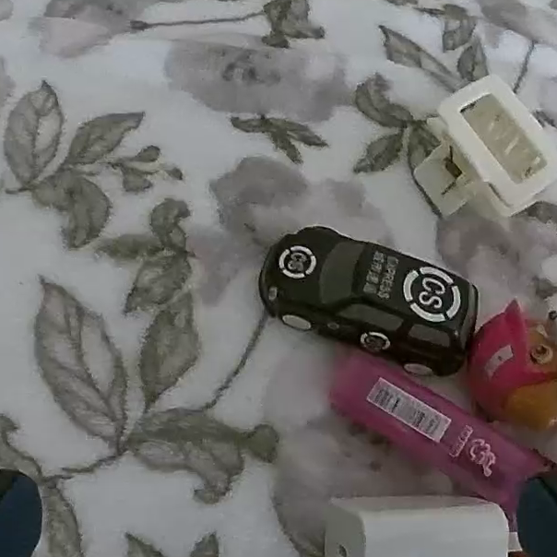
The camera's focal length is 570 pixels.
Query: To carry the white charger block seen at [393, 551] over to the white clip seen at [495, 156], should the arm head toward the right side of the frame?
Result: yes
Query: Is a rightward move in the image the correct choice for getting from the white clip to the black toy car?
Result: no
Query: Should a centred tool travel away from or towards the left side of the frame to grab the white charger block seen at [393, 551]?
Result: away from
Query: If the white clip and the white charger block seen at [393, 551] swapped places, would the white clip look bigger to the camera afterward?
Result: yes
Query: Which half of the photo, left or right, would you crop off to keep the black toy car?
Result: left
